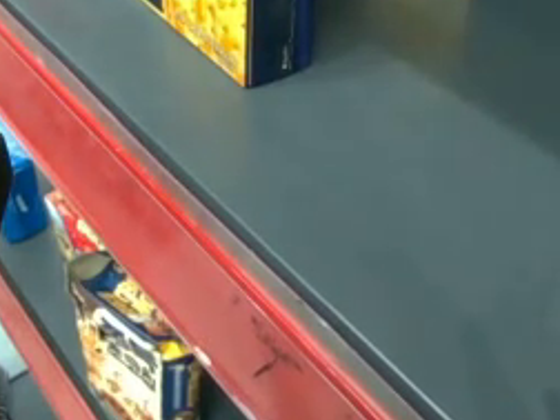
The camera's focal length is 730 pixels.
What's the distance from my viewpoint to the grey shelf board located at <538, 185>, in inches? Depth: 11.5 in.
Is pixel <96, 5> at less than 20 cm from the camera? No
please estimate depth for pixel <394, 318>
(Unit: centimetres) Around 24.5 cm.
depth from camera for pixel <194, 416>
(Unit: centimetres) Approximately 56.7 cm.
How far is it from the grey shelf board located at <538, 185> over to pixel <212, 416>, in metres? The distance is about 0.380 m.
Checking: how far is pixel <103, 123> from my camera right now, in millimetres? The camera is 320 mm from pixel <103, 123>.
